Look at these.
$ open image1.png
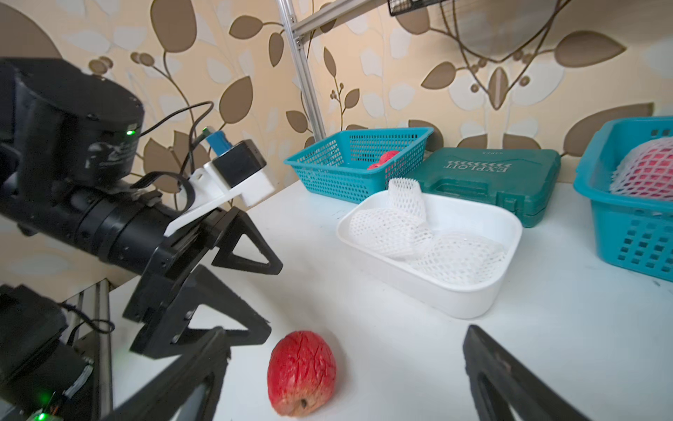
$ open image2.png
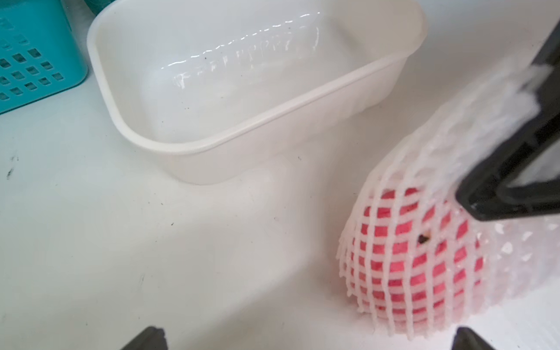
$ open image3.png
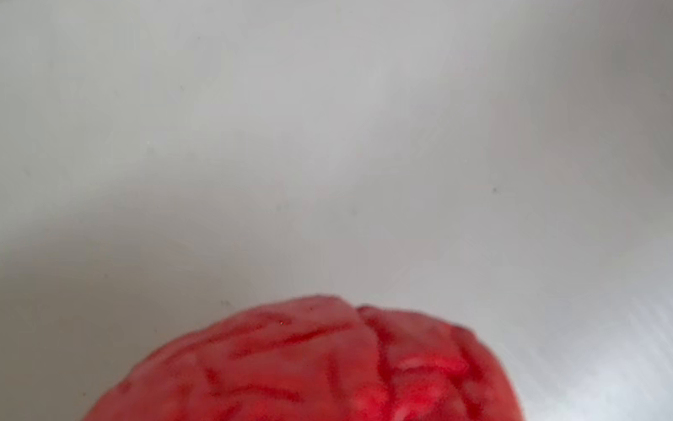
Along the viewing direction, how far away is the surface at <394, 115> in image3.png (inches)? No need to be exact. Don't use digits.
seven inches
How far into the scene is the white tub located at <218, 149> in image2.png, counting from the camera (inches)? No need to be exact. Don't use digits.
eight inches
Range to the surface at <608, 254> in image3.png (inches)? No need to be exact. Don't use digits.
seven inches
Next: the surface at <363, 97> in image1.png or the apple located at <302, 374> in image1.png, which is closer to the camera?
the apple located at <302, 374> in image1.png
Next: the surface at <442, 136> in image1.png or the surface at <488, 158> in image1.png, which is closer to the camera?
the surface at <488, 158> in image1.png
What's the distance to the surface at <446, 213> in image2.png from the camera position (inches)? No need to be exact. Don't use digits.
five inches
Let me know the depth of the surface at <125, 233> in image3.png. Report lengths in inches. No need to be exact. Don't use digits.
six inches
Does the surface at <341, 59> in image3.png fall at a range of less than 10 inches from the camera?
yes
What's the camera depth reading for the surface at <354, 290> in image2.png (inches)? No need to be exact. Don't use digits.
seven inches
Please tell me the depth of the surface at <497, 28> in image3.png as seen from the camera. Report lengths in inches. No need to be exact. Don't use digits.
seven inches
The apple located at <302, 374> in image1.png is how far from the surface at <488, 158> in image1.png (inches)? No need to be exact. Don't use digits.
nineteen inches
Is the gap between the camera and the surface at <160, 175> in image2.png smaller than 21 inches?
yes
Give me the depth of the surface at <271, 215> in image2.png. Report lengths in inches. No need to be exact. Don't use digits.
nine inches
